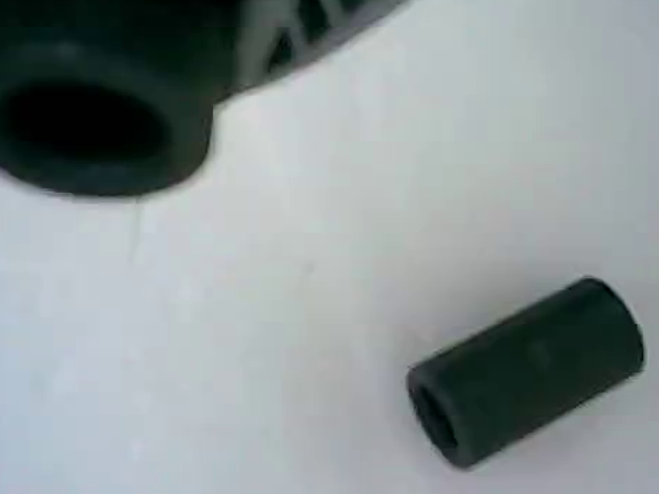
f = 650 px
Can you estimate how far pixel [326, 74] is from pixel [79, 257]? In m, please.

0.12 m

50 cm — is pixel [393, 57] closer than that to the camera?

Yep

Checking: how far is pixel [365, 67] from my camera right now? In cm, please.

24 cm

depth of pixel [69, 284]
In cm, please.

26 cm

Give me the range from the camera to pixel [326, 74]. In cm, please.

24 cm

